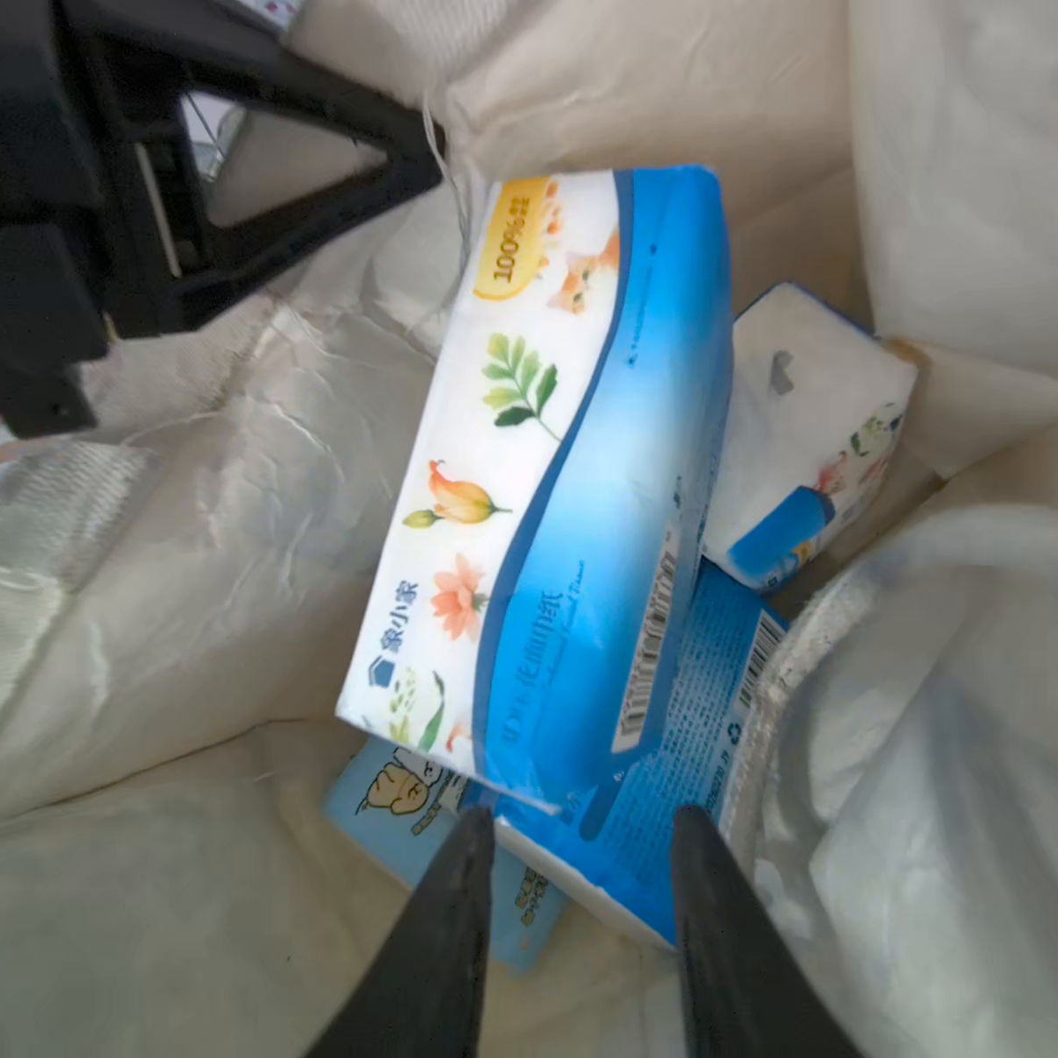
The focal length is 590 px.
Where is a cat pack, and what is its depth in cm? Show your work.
Location: (530, 600)
Opposite edges: (481, 781), (658, 170)
Span in the image = sqrt((658 - 481)^2 + (781 - 170)^2) = 636 px
True span ≈ 14.0 cm
Depth = focal length * true span / span in the image = 590 * 14.0 / 636 = 13.0 cm
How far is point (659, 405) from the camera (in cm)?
14.0
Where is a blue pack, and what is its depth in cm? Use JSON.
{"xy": [395, 799], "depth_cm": 23.4}
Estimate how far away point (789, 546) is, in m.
0.22
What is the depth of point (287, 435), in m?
0.18
